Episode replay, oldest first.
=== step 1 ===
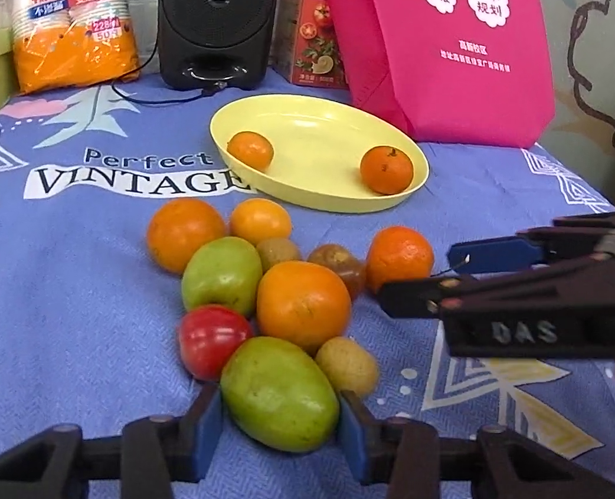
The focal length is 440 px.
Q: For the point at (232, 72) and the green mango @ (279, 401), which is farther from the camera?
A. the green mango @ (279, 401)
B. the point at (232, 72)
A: B
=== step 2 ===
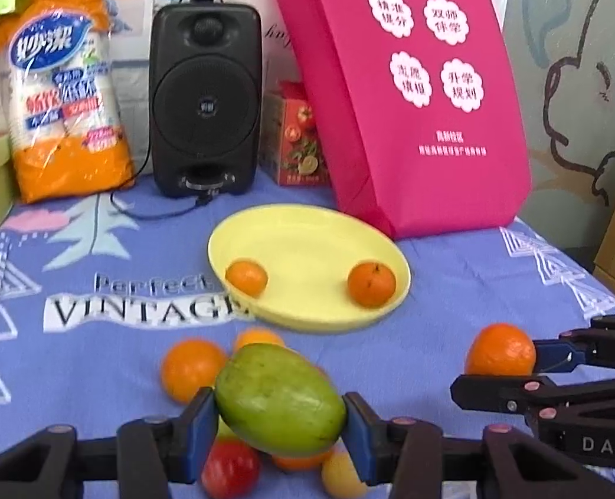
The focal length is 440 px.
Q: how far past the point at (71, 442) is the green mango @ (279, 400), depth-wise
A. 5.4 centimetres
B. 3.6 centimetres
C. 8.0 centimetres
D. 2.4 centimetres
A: A
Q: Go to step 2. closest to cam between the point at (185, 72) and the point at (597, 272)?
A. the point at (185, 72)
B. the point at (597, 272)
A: A
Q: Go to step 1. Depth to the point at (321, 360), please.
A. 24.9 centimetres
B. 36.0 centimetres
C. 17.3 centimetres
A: C
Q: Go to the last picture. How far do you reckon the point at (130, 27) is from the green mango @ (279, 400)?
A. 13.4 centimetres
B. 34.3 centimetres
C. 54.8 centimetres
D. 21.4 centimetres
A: C
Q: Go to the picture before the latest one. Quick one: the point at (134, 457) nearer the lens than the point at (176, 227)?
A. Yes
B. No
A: A
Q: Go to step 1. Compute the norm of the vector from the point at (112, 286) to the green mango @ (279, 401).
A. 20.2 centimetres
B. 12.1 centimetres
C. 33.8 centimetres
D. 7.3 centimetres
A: B
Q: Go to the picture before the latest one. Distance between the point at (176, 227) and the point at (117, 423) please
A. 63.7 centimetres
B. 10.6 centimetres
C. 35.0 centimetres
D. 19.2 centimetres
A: B
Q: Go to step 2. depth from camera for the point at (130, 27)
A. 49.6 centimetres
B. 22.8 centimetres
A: A
